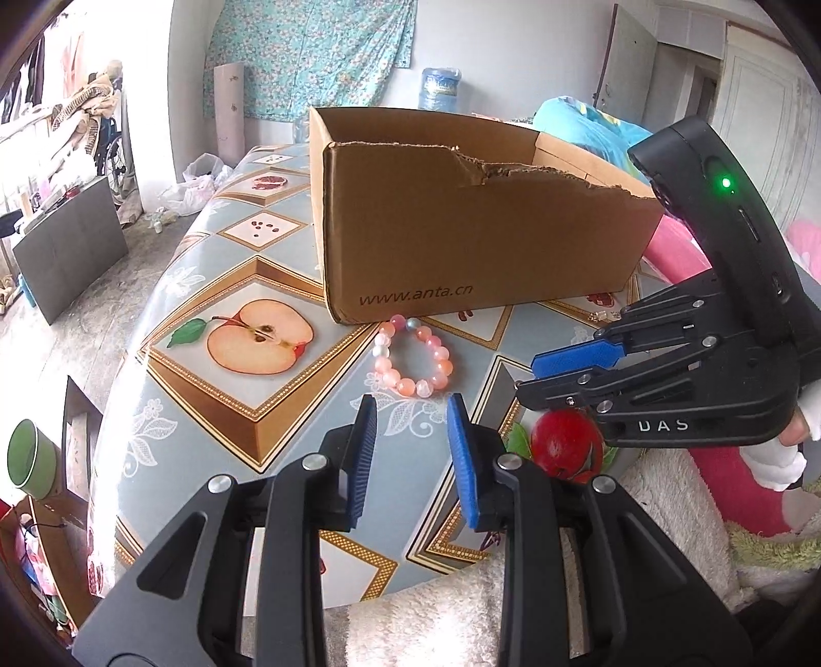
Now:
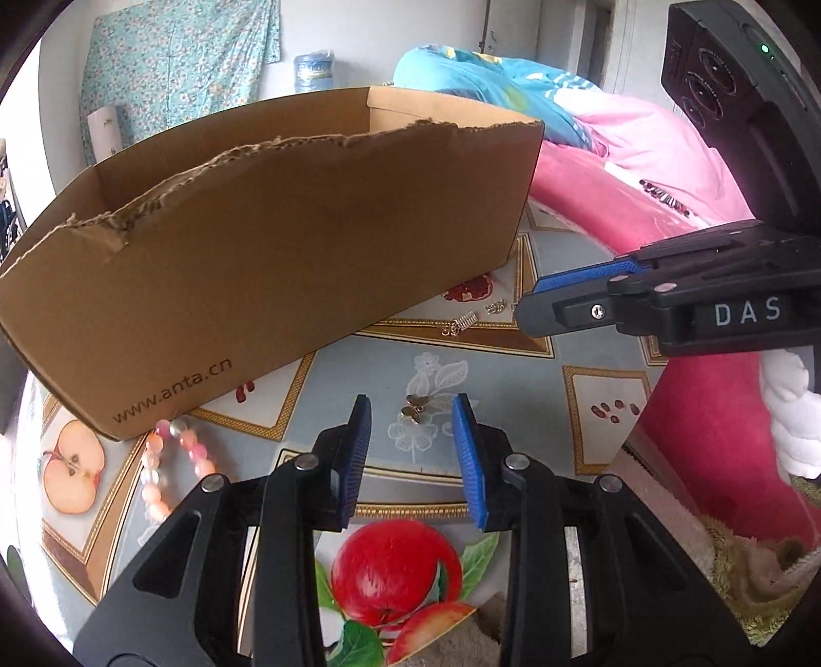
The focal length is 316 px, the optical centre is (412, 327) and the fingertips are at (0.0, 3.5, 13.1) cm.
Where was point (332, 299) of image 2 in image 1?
[541, 274]
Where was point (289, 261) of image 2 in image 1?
[537, 240]
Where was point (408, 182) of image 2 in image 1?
[601, 218]
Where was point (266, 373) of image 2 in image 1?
[480, 308]
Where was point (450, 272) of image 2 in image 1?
[593, 284]
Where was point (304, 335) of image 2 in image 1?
[515, 291]
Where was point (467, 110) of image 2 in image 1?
[617, 177]
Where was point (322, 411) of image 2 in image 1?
[521, 340]
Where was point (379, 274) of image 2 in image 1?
[567, 268]
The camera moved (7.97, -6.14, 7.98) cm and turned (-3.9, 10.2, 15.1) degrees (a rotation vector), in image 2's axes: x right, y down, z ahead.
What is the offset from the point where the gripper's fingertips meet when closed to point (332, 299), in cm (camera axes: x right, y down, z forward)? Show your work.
Same point in image 1: (541, 274)
Lens distortion: too large to triangulate
Depth by eye ≈ 15.0 cm
Right of the camera = (x − centre x) × depth ÷ focal length = (332 − 412) × 15.0 ÷ 316 = -3.8 cm
Down from the camera = (y − centre y) × depth ÷ focal length = (299 − 327) × 15.0 ÷ 316 = -1.3 cm
Offset = (right, down, depth) − fingertips = (-3.8, -1.3, 15.0) − (0.0, 3.5, 13.1) = (-3.8, -4.8, 1.9) cm
Would the fingertips close on that exact spot? no
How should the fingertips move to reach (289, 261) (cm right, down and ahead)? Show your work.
Same point in image 1: (537, 240)
Lens distortion: too large to triangulate
Depth by eye ≈ 12.0 cm
Right of the camera ≈ -5.0 cm
Down from the camera ≈ -2.7 cm
Offset = (right, down, depth) − fingertips = (-5.0, -2.7, 12.0) − (0.0, 3.5, 13.1) = (-5.0, -6.2, -1.1) cm
Would the fingertips close on that exact spot? no
